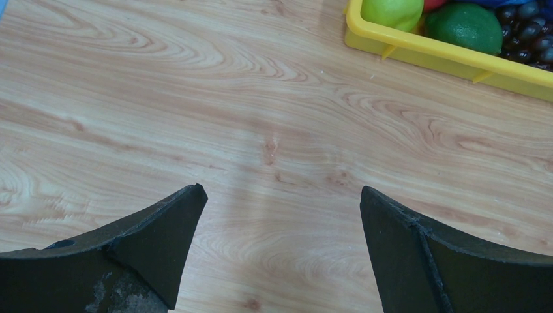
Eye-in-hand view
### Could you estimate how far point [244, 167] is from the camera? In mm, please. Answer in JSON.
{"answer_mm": 321}

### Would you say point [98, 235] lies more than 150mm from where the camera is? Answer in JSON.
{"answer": false}

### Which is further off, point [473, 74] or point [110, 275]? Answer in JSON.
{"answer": "point [473, 74]"}

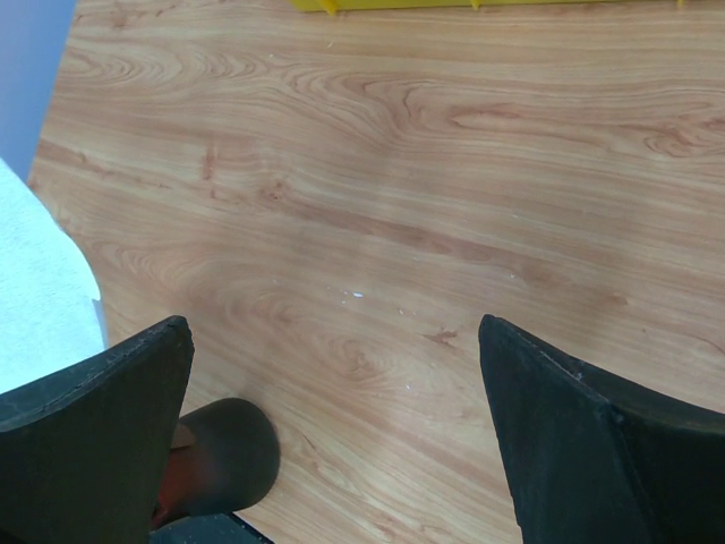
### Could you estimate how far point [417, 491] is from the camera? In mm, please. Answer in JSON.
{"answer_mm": 341}

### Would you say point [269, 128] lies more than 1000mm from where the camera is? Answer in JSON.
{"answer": false}

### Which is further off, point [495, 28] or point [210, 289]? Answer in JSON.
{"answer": "point [210, 289]"}

